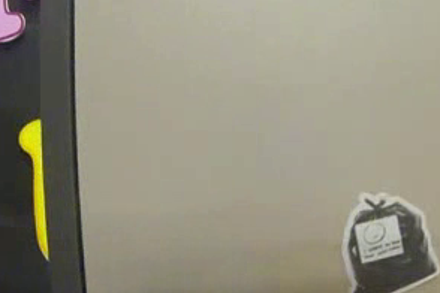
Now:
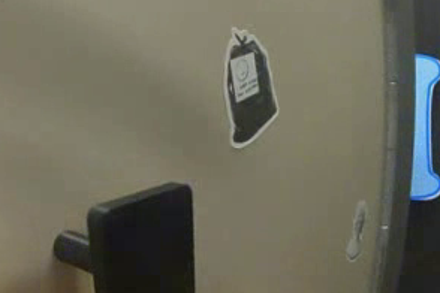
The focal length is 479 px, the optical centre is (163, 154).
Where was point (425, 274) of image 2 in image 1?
out of view
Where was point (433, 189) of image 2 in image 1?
hidden
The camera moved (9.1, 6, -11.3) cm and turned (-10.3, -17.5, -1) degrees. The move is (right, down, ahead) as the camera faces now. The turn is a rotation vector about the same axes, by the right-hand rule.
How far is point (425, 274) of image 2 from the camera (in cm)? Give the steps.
In image 1: out of view, so can't triangulate
Estimated depth ≈ 85.9 cm
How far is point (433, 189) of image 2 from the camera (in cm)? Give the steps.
In image 1: hidden, so can't triangulate
Estimated depth ≈ 82.1 cm
